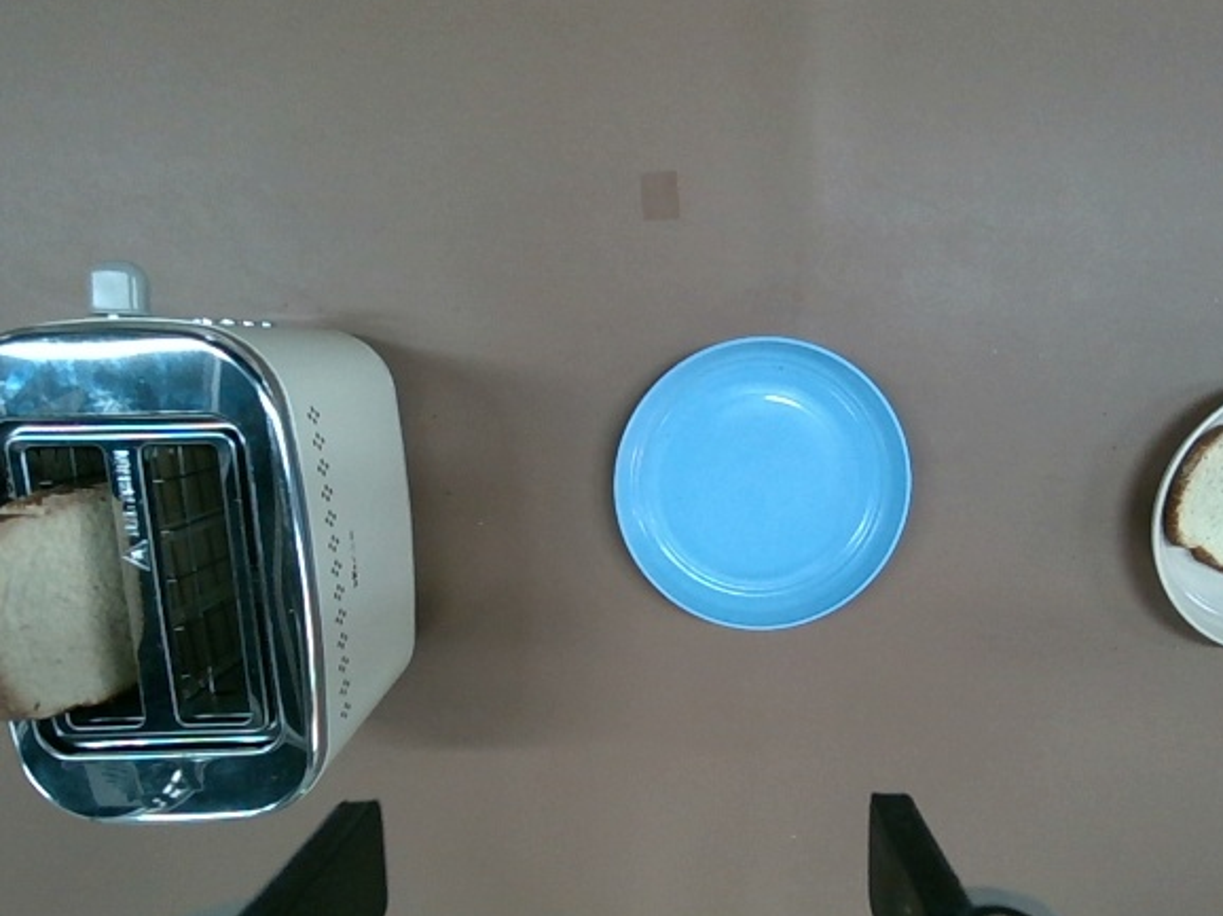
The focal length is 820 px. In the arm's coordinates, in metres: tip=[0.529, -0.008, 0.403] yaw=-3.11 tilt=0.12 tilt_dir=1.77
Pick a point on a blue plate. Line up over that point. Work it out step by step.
Blue plate: at (764, 470)
Going straight down, the gripper lands at: (656, 477)
Gap right in the picture ≈ 0.074 m
Gap up in the picture ≈ 0.003 m
Picture right, in the arm's axes = (cos(yaw), sin(yaw)) = (cos(-3.11), sin(-3.11)) = (-1.000, -0.032)
Picture up, in the arm's axes = (-sin(yaw), cos(yaw)) = (0.032, -1.000)
Move = gap right × picture right + gap up × picture up = 0.074 × (-1.000, -0.032) + 0.003 × (0.032, -1.000) = (-0.074, -0.005) m
Goal = tip + move = (0.529, -0.008) + (-0.074, -0.005) = (0.455, -0.013) m
Distance to move = √((-0.074)² + (-0.005)²) = 0.074 m
Lined up to begin with (within 0.02 m)? 0.074 ≥ 0.02, so no
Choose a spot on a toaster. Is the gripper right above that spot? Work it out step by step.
Toaster: at (242, 438)
Going straight down, the gripper lands at: (656, 477)
Gap right in the picture ≈ -0.186 m
Gap up in the picture ≈ 0.052 m
Picture right, in the arm's axes = (cos(yaw), sin(yaw)) = (cos(-3.11), sin(-3.11)) = (-1.000, -0.032)
Picture up, in the arm's axes = (-sin(yaw), cos(yaw)) = (0.032, -1.000)
Move = gap right × picture right + gap up × picture up = -0.186 × (-1.000, -0.032) + 0.052 × (0.032, -1.000) = (0.188, -0.046) m
Goal = tip + move = (0.529, -0.008) + (0.188, -0.046) = (0.717, -0.054) m
Distance to move = √(0.188² + (-0.046)²) = 0.194 m
Lined up (within 0.02 m)? 0.194 ≥ 0.02, so no
